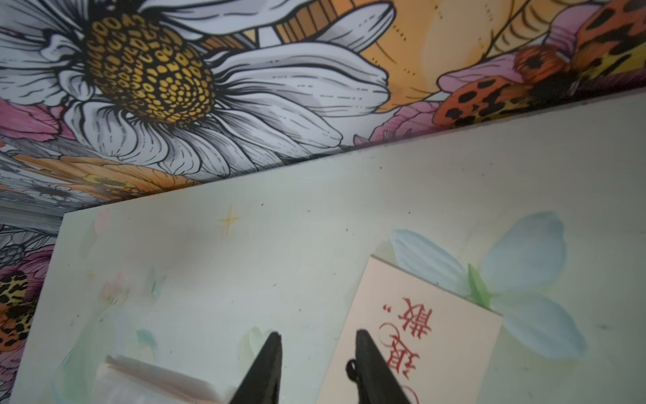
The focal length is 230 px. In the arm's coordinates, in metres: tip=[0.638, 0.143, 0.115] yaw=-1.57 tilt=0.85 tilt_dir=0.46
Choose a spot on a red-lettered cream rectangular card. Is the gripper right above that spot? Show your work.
Red-lettered cream rectangular card: pixel (434, 334)
Where the gripper would land: (374, 312)
Gap right in the picture ≈ 0.042 m
Gap up in the picture ≈ -0.011 m
Picture right, in the arm's axes = (cos(yaw), sin(yaw)) = (cos(-1.57), sin(-1.57)) = (0.001, -1.000)
Picture up, in the arm's axes = (-sin(yaw), cos(yaw)) = (1.000, 0.001)
Move = gap right × picture right + gap up × picture up = 0.042 × (0.001, -1.000) + (-0.011) × (1.000, 0.001) = (-0.011, -0.042) m
Target = tip + move = (0.638, 0.143) + (-0.011, -0.042) = (0.627, 0.101) m
Length of the move = √((-0.011)² + (-0.042)²) = 0.043 m
Lined up (within 0.02 m)? 0.043 ≥ 0.02, so no
